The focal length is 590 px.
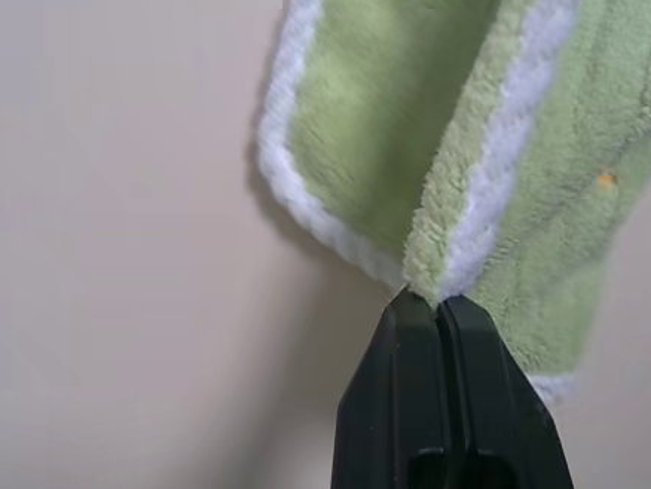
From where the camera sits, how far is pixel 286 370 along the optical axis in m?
0.18

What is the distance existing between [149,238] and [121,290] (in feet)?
0.06

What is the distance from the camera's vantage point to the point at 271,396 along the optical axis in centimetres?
18.2

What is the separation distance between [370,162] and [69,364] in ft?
0.34

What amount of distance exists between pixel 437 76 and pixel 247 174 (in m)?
0.06

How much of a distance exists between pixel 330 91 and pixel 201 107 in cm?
3.5

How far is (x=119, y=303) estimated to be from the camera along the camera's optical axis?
0.17 meters

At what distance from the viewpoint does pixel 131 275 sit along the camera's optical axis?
0.17 meters

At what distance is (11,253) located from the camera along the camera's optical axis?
0.543ft

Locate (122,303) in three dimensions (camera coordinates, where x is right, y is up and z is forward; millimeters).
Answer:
(-57, -17, 171)

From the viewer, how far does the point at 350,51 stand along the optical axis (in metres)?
0.16

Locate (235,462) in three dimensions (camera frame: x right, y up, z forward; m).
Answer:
(-0.028, -0.070, 0.186)

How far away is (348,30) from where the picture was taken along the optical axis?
0.16 m

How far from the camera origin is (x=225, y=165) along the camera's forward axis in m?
0.16

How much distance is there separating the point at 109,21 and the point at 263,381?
0.11 metres

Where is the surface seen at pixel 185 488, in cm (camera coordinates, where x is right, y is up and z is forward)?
(-4.4, -7.8, 18.7)

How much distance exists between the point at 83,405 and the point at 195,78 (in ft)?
0.33

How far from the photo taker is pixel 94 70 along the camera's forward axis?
0.517ft
